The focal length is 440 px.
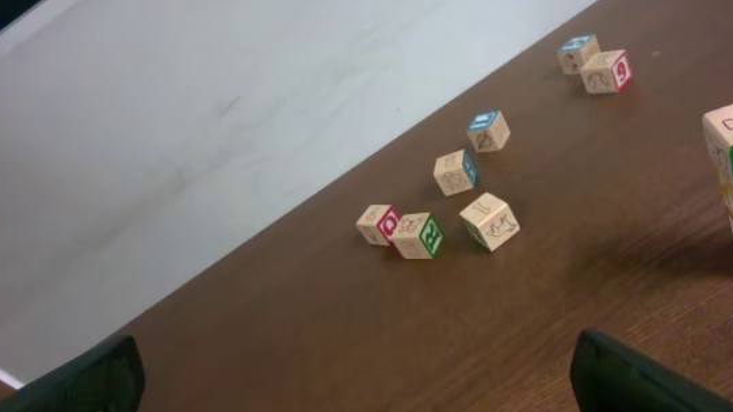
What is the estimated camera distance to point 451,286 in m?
0.351

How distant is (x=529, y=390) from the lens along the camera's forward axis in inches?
10.01

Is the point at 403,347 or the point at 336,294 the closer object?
the point at 403,347

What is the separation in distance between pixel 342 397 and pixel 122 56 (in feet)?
1.529

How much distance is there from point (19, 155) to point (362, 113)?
438 mm

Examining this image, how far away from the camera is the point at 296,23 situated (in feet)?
1.795

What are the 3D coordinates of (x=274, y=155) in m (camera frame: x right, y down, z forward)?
(-0.127, -0.070, 0.606)

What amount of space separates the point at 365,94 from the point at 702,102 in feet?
1.228

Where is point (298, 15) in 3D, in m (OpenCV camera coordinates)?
(-0.085, -0.238, 0.544)

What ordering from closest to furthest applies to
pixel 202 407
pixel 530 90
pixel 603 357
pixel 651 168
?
pixel 603 357 < pixel 651 168 < pixel 202 407 < pixel 530 90

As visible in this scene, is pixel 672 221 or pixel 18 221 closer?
pixel 672 221

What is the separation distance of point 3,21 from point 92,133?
150 millimetres

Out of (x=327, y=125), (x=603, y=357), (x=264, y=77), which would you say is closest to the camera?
(x=603, y=357)

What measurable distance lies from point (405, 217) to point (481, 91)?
0.927 feet

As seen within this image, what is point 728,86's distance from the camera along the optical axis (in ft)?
1.157

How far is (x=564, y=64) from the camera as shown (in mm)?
499

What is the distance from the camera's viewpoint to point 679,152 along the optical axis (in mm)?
327

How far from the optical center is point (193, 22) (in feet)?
1.711

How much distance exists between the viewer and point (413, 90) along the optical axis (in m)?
0.612

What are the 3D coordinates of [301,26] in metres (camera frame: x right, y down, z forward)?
(-0.082, -0.226, 0.549)

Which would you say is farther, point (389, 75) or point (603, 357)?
point (389, 75)

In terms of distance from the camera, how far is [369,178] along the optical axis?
586 mm

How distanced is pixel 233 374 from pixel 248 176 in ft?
0.917
